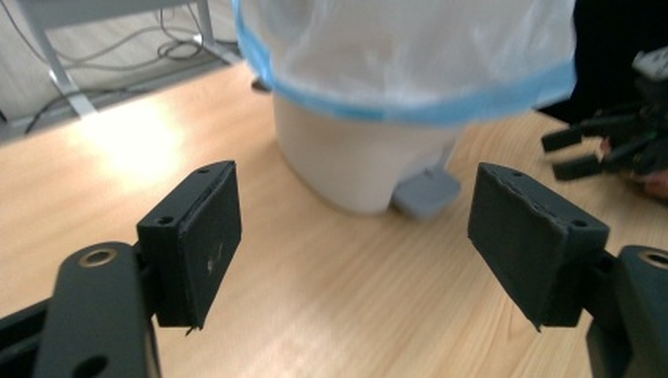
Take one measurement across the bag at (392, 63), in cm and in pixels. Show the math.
Physical span ≈ 22.9 cm
Opposite edges: (249, 63), (572, 63)
Apparent span = 572 - 249 = 323 px
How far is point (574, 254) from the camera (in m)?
0.071
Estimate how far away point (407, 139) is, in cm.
26.9
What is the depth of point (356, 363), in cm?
24.0
